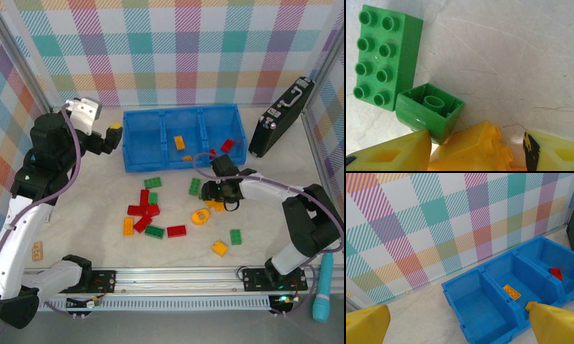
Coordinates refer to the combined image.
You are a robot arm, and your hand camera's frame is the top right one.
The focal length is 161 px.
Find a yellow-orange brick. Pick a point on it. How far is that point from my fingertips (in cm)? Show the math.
Where the fingertips would meet: at (477, 139), depth ≈ 9.3 cm
Yellow-orange brick: at (468, 153), depth ≈ 8.2 cm
Ahead = object depth - fingertip depth = 8.2 - 9.3 = -1.1 cm
Right of the fingertips ≈ -0.5 cm
Down from the fingertips ≈ 0.4 cm
Straight-line distance = √(ahead² + right² + down²) = √((-1.1)² + (-0.5)² + 0.4²) = 1.3 cm
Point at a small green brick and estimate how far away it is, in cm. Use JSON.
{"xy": [429, 115], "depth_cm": 8.7}
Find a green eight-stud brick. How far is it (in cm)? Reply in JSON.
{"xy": [385, 57], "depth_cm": 9.7}
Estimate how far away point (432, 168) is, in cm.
9.0
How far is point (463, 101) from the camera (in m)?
0.112
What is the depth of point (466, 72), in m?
0.109
